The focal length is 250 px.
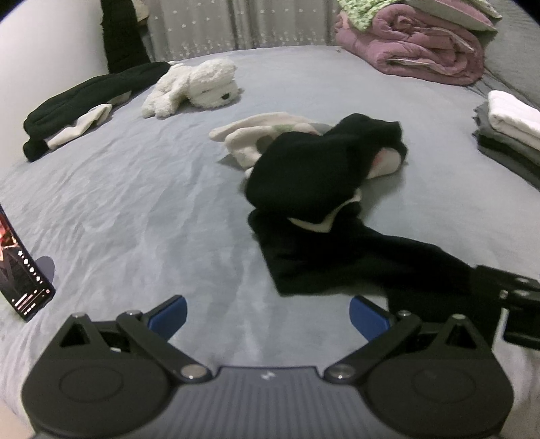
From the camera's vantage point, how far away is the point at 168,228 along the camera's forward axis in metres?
0.27

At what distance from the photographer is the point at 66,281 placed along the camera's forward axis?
0.23 meters

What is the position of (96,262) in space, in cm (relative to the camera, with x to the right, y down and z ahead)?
(-19.8, 2.8, 24.2)

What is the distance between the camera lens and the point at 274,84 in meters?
0.57

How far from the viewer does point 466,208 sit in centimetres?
24.8

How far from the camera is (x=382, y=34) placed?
594 mm

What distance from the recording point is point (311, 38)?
65.70 inches

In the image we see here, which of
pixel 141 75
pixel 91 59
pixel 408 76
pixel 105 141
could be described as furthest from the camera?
pixel 91 59

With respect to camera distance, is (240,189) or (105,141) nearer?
(240,189)

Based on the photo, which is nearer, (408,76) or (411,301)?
(411,301)

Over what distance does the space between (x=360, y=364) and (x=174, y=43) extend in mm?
2558

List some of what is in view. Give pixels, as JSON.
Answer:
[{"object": "lit phone", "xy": [24, 270]}]

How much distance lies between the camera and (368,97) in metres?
0.49

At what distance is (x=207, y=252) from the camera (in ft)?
0.79

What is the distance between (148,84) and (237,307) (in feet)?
3.20

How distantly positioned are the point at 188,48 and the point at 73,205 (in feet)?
7.21

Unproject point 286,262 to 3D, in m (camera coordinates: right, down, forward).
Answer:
(0.015, 0.020, 0.208)

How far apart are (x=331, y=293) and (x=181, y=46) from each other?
246.3 centimetres
